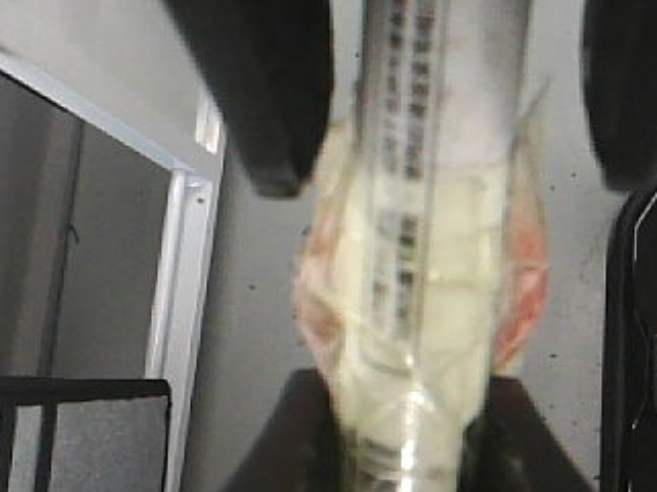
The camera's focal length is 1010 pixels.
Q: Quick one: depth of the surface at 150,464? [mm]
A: Close to 627 mm.
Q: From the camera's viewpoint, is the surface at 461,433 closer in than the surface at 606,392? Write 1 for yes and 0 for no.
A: 1
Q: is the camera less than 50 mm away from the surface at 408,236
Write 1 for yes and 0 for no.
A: 0
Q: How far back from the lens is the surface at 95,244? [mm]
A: Its depth is about 1113 mm.
